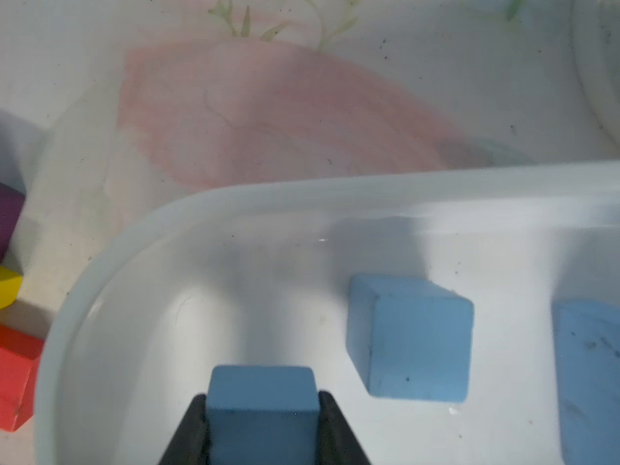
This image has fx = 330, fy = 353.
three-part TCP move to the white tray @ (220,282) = 1.6 cm left / 0.6 cm up / 4.0 cm forward
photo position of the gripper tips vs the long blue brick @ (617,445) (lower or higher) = higher
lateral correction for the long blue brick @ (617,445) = right
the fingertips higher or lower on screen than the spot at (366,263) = lower
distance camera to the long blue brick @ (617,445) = 10.2 cm
